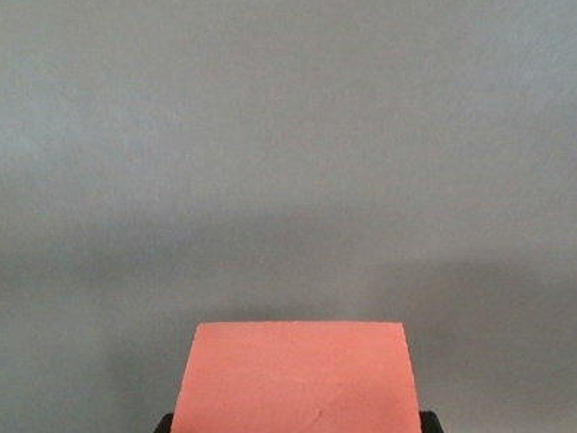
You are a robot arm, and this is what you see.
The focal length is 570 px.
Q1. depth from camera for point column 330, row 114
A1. 25.4 cm

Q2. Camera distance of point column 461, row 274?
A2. 25.2 cm

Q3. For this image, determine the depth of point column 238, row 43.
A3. 25.8 cm

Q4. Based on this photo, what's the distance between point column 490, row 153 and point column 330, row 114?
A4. 7.3 cm

